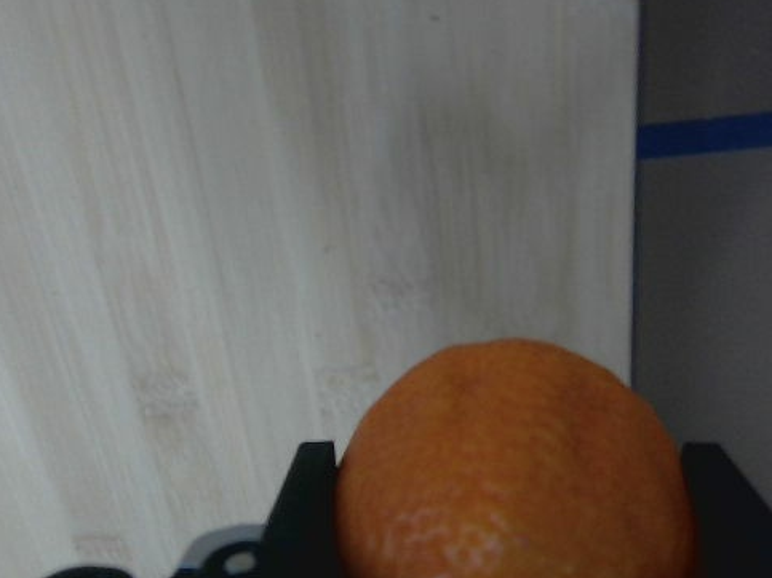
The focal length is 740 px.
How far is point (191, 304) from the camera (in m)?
0.22
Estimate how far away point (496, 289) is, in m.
0.22
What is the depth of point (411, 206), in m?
0.21
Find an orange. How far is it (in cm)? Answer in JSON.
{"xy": [510, 482], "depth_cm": 11.1}
